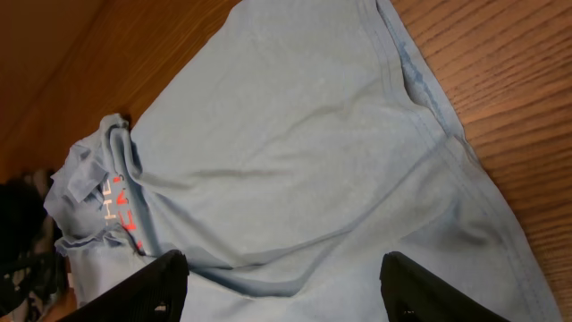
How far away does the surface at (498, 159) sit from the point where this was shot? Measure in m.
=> Roughly 0.200 metres
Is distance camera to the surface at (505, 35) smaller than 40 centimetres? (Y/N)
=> Y
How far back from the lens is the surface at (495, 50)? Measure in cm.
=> Roughly 19.7 centimetres
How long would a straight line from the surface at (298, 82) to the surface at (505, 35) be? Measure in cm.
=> Roughly 15.9 centimetres
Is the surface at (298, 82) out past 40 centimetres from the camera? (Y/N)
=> N
